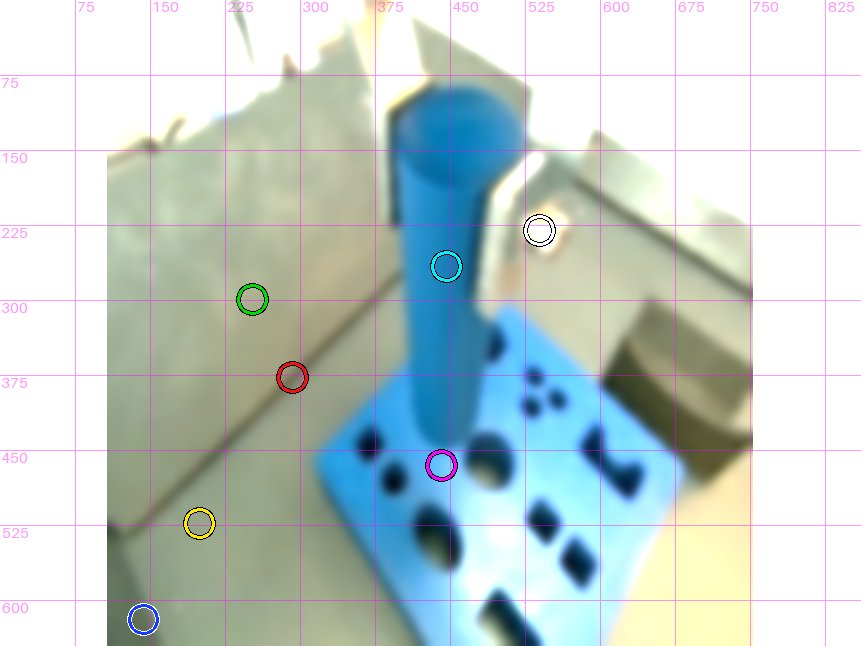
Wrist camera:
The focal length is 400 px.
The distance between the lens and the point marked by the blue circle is 31.4 centimeters.
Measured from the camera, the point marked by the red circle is 44.2 centimeters away.
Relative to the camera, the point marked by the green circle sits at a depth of 41.1 centimeters.
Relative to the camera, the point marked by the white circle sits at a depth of 11.8 centimeters.
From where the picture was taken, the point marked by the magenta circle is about 33.6 centimeters away.
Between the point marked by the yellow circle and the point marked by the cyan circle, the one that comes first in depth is the point marked by the cyan circle.
